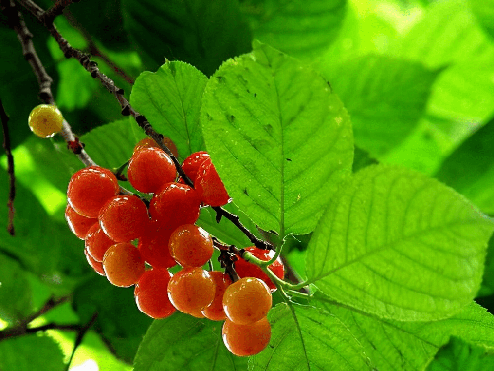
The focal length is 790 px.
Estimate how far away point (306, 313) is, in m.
0.27
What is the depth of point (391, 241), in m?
0.24
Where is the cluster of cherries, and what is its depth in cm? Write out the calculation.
Pixel: (169, 244)
Endpoints: (83, 168), (269, 337)
Apparent size = sqrt((269 - 83)^2 + (337 - 168)^2) = 251 px
True size: about 8.2 cm
Distance from the camera = focal length * true size / apparent size = 790 * 8.2 / 251 = 25.8 cm
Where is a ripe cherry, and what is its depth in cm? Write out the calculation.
Pixel: (91, 190)
Endpoints: (72, 208), (109, 170)
Apparent size = sqrt((109 - 72)^2 + (208 - 170)^2) = 53 px
True size: about 1.8 cm
Distance from the camera = focal length * true size / apparent size = 790 * 1.8 / 53 = 26.8 cm
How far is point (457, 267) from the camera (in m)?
0.23
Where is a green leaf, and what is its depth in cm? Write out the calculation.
Pixel: (399, 246)
Endpoints: (310, 241), (484, 252)
Apparent size = sqrt((484 - 310)^2 + (252 - 241)^2) = 174 px
True size: about 5.2 cm
Distance from the camera = focal length * true size / apparent size = 790 * 5.2 / 174 = 23.6 cm
